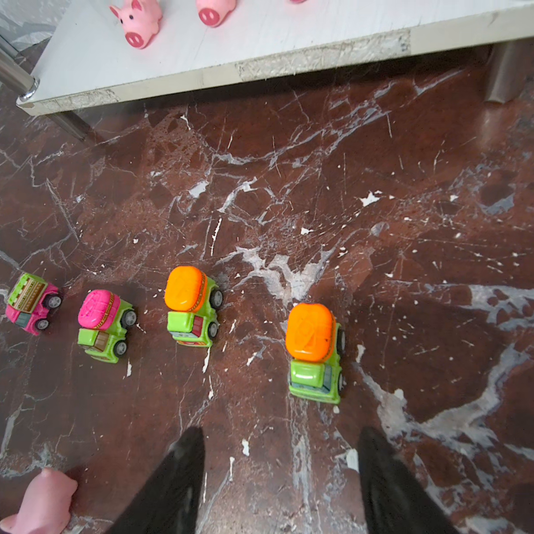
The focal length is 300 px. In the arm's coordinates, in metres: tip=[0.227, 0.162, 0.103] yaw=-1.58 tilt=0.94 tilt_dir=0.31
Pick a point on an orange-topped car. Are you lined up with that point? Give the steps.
Orange-topped car: pixel (316, 341)
Going straight down, the gripper lands at: (338, 425)
Gap right in the image ≈ -0.001 m
Gap up in the image ≈ 0.039 m
Image right, in the arm's axes = (cos(yaw), sin(yaw)) = (cos(-1.58), sin(-1.58)) = (-0.009, -1.000)
Image up, in the arm's axes = (-sin(yaw), cos(yaw)) = (1.000, -0.009)
Move = gap right × image right + gap up × image up = -0.001 × (-0.009, -1.000) + 0.039 × (1.000, -0.009) = (0.039, 0.001) m
Goal = tip + move = (0.227, 0.162) + (0.039, 0.001) = (0.266, 0.163) m
Length of the move = √(0.039² + 0.001²) = 0.039 m
Lined up (within 0.02 m)? 0.039 ≥ 0.02, so no
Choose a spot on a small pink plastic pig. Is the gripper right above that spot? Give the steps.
Small pink plastic pig: pixel (43, 516)
Going straight down, the gripper lands at: (338, 425)
Gap right in the image ≈ -0.203 m
Gap up in the image ≈ -0.054 m
Image right, in the arm's axes = (cos(yaw), sin(yaw)) = (cos(-1.58), sin(-1.58)) = (-0.009, -1.000)
Image up, in the arm's axes = (-sin(yaw), cos(yaw)) = (1.000, -0.009)
Move = gap right × image right + gap up × image up = -0.203 × (-0.009, -1.000) + (-0.054) × (1.000, -0.009) = (-0.052, 0.203) m
Goal = tip + move = (0.227, 0.162) + (-0.052, 0.203) = (0.175, 0.365) m
Length of the move = √((-0.052)² + 0.203²) = 0.210 m
Lined up (within 0.02 m)? 0.210 ≥ 0.02, so no
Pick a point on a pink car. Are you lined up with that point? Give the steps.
Pink car: pixel (34, 297)
Going straight down, the gripper lands at: (338, 425)
Gap right in the image ≈ -0.274 m
Gap up in the image ≈ 0.101 m
Image right, in the arm's axes = (cos(yaw), sin(yaw)) = (cos(-1.58), sin(-1.58)) = (-0.009, -1.000)
Image up, in the arm's axes = (-sin(yaw), cos(yaw)) = (1.000, -0.009)
Move = gap right × image right + gap up × image up = -0.274 × (-0.009, -1.000) + 0.101 × (1.000, -0.009) = (0.103, 0.273) m
Goal = tip + move = (0.227, 0.162) + (0.103, 0.273) = (0.330, 0.435) m
Length of the move = √(0.103² + 0.273²) = 0.292 m
Lined up (within 0.02 m)? 0.292 ≥ 0.02, so no
